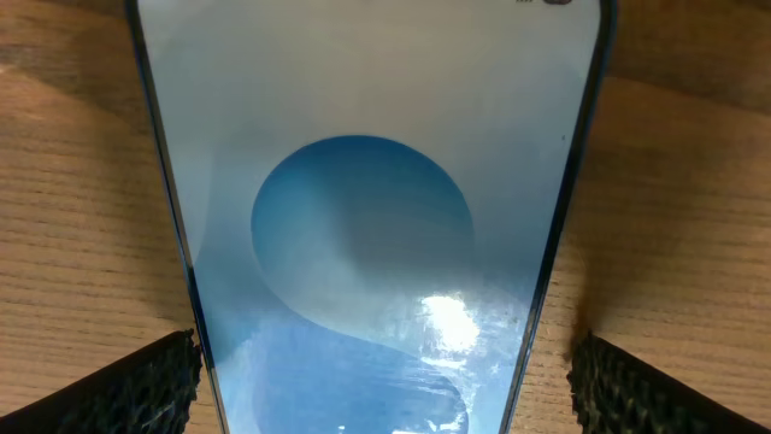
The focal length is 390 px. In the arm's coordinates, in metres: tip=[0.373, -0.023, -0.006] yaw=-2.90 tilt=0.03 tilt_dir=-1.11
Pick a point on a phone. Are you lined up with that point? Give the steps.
Phone: at (370, 122)
Where the gripper would land: (384, 356)
Gap right in the picture ≈ -0.003 m
Gap up in the picture ≈ 0.057 m
Picture right, in the arm's axes = (cos(yaw), sin(yaw)) = (cos(-2.90), sin(-2.90)) = (-0.971, -0.239)
Picture up, in the arm's axes = (-sin(yaw), cos(yaw)) = (0.239, -0.971)
Move = gap right × picture right + gap up × picture up = -0.003 × (-0.971, -0.239) + 0.057 × (0.239, -0.971) = (0.017, -0.055) m
Goal = tip + move = (0.373, -0.023) + (0.017, -0.055) = (0.390, -0.078) m
Length of the move = √(0.017² + (-0.055)²) = 0.058 m
Lined up (within 0.02 m)? 0.058 ≥ 0.02, so no
